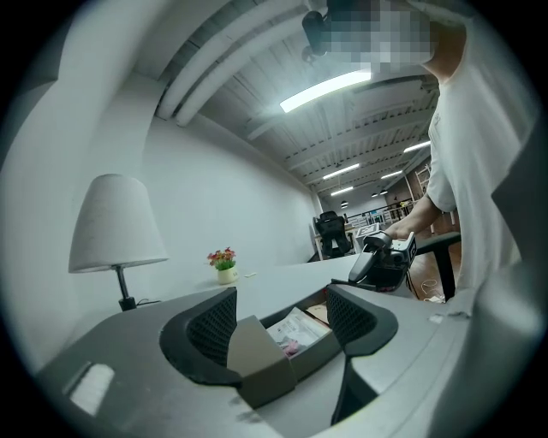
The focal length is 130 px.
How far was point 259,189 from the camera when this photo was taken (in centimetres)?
215.8

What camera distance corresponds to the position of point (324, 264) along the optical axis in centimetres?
60.3

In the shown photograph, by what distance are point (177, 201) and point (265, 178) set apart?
168.1 centimetres

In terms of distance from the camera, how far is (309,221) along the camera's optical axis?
3.90 m

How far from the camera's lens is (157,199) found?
0.85 m

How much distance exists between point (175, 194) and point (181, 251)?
20.38 inches

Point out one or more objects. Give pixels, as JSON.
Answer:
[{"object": "packets", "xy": [294, 329]}]

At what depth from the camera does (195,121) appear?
1.31m

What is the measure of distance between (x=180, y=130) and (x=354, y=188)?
5336 millimetres

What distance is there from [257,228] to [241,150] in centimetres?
136.7

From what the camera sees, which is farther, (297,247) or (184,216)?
(297,247)

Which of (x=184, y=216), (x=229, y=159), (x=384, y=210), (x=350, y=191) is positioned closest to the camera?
(x=184, y=216)

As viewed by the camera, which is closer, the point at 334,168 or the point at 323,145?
the point at 323,145

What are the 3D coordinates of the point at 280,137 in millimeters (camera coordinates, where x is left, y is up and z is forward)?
(-81, 1772, 2511)

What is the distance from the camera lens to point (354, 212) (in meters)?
4.23

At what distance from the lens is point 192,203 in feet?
3.71

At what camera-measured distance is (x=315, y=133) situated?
2532 mm

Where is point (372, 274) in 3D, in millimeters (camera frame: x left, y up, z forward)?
(-225, -130, 252)
